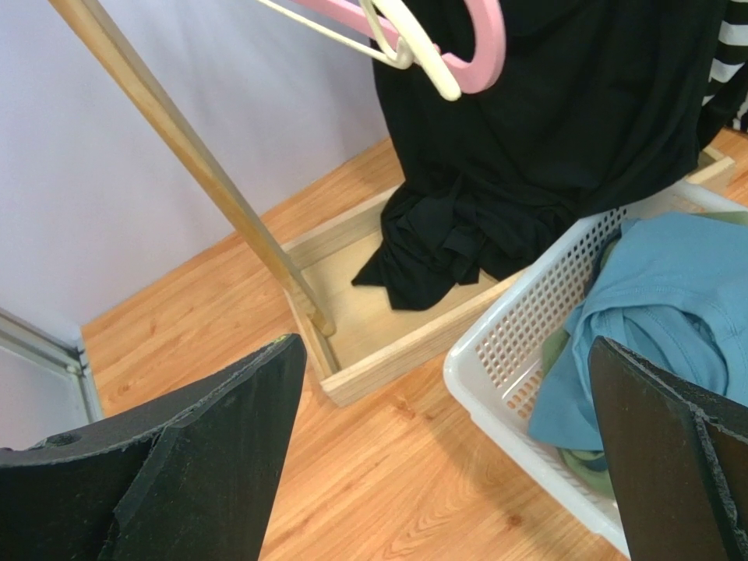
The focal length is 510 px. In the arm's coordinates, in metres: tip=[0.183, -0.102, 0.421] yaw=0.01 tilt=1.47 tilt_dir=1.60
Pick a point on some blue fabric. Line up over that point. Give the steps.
Blue fabric: at (710, 297)
Where the gripper would land: (531, 542)
Offset right in the image ~ 0.177 m
Offset up in the image ~ 0.171 m
Image right, in the arm's axes = (cos(yaw), sin(yaw)) = (cos(0.01), sin(0.01)) = (1.000, 0.010)
Image up, in the arm's axes = (-sin(yaw), cos(yaw)) = (-0.010, 1.000)
Move = offset right * image right + offset up * image up = 0.177 * (1.000, 0.010) + 0.171 * (-0.010, 1.000) = (0.175, 0.173) m
Target = tip + move = (0.183, -0.102) + (0.175, 0.173) = (0.358, 0.071) m
Distance to move = sqrt(0.175**2 + 0.173**2) = 0.246 m
Lined up already (within 0.02 m)? 0.246 >= 0.02, so no
